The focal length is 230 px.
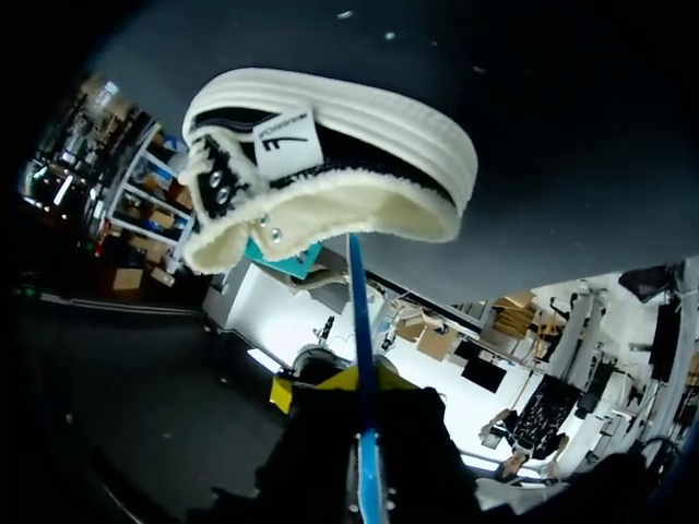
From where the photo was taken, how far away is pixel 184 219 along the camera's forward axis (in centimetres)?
236.0

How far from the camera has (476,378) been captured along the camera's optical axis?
2651 millimetres

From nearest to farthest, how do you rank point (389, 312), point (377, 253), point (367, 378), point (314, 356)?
point (367, 378)
point (314, 356)
point (377, 253)
point (389, 312)

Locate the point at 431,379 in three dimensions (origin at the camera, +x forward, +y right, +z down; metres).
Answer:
(2.964, 0.965, 1.439)

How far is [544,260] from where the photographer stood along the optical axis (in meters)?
0.15

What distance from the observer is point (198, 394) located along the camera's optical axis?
2.62m

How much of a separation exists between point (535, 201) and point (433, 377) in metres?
3.32

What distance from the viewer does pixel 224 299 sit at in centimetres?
376.3

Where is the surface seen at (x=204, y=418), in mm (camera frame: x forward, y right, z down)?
(2377, -2447, 2142)

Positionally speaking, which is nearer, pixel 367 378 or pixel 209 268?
pixel 367 378

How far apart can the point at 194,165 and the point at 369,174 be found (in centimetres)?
12.5

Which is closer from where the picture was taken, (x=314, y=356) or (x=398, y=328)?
(x=314, y=356)

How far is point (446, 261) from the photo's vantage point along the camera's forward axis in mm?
313

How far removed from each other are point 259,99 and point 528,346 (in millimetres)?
3699

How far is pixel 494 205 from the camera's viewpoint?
138 millimetres

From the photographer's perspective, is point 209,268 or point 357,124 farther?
point 209,268

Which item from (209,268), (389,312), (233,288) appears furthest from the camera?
(233,288)

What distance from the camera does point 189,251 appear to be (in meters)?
0.11

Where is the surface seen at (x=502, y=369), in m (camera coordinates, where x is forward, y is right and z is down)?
(2.517, 1.871, 1.226)

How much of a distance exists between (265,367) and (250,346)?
0.57 m

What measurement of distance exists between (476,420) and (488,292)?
3534mm

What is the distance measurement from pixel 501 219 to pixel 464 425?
3749 millimetres

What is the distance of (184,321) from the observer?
10.924 feet
